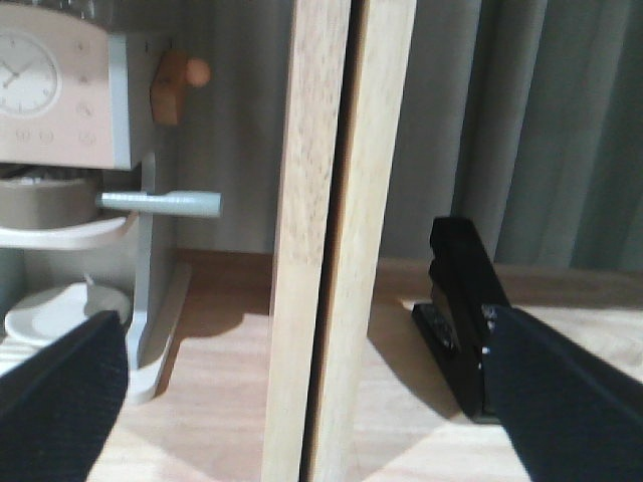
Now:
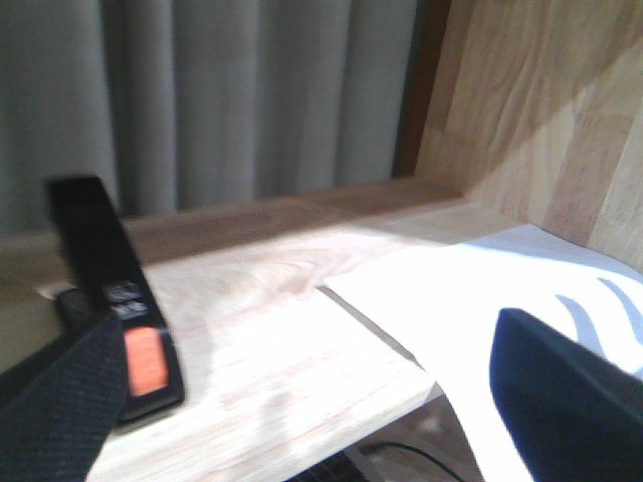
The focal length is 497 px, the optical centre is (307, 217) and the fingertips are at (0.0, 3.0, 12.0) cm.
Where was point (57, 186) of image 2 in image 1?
[441, 221]
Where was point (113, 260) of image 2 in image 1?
[484, 286]
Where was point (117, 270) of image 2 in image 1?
[487, 295]
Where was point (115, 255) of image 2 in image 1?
[486, 283]
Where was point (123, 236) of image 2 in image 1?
[492, 270]
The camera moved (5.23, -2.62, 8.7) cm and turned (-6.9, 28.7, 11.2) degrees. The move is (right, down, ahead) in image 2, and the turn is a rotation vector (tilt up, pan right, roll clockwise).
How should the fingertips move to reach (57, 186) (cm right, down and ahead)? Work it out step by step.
Match in image 1: (441, 221)
Lens distortion: small
Without the rotation = (441, 221) rotated by (6.9, -28.7, -11.2) degrees = (180, 159)
Shift in x = 180 - 57 = 123 px
Pixels from centre = 180 - 307 = -127 px
Depth = (focal length × move right - pixels from centre × move ahead) / shift = (497 × 5.23 - (-127) × 8.7) / 123 = (2599.31 - (-1104.9)) / 123 = 3704.21 / 123 = 30.1 cm
Right of the camera = (x - centre x) × depth / focal length = (57 - 307) × 30.1 / 497 = -15.1 cm
Down from the camera = (y - centre y) × depth / focal length = (186 - 217) × 30.1 / 497 = -1.9 cm
From the fingertips = (right, down, depth) - fingertips = (-15.1, -1.9, 30.1) - (0.0, 3.0, 12.0) = (-15.1, -4.9, 18.1) cm
Would the fingertips close on that exact spot? no
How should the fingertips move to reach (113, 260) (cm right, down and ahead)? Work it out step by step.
Match in image 1: (484, 286)
Lens distortion: small
Without the rotation = (484, 286) rotated by (6.9, -28.7, -11.2) degrees = (232, 213)
Shift in x = 232 - 113 = 119 px
Pixels from centre = 232 - 307 = -75 px
Depth = (focal length × move right - pixels from centre × move ahead) / shift = (497 × 5.23 - (-75) × 8.7) / 119 = (2599.31 - (-652.5)) / 119 = 3251.81 / 119 = 27.3 cm
Right of the camera = (x - centre x) × depth / focal length = (113 - 307) × 27.3 / 497 = -10.7 cm
Down from the camera = (y - centre y) × depth / focal length = (260 - 217) × 27.3 / 497 = 2.4 cm
From the fingertips = (right, down, depth) - fingertips = (-10.7, 2.4, 27.3) - (0.0, 3.0, 12.0) = (-10.7, -0.6, 15.3) cm
Would the fingertips close on that exact spot? no
